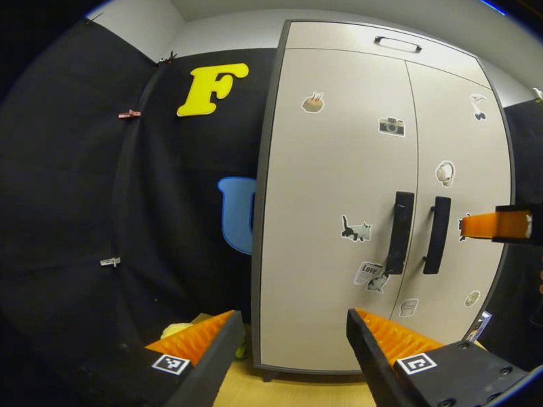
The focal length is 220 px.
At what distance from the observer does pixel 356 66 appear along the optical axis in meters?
0.321

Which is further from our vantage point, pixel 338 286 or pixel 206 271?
pixel 206 271

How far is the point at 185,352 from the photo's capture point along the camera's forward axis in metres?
0.081

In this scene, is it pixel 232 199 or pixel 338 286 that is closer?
pixel 338 286

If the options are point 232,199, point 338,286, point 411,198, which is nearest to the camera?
point 411,198

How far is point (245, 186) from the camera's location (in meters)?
0.764

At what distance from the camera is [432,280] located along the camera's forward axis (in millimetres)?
290

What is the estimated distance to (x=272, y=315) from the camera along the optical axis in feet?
1.202

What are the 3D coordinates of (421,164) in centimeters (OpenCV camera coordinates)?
(25.0, -8.0, 29.7)

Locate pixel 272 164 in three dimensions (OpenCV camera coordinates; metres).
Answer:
(0.002, -0.074, 0.358)

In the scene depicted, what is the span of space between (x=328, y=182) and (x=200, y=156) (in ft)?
2.001

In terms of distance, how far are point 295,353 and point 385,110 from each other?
585 mm

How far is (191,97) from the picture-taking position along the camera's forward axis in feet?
2.627

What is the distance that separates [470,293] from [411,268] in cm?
18.5

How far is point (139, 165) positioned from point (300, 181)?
81.4cm

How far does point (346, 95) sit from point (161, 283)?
103.6cm

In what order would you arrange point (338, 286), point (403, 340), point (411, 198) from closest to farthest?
point (403, 340)
point (411, 198)
point (338, 286)

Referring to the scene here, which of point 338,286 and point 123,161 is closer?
point 338,286

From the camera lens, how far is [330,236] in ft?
1.111

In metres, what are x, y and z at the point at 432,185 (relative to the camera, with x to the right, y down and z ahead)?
(0.269, -0.038, 0.292)

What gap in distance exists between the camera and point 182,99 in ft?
2.658

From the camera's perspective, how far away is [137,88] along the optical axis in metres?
0.790

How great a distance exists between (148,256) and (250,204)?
0.551 meters
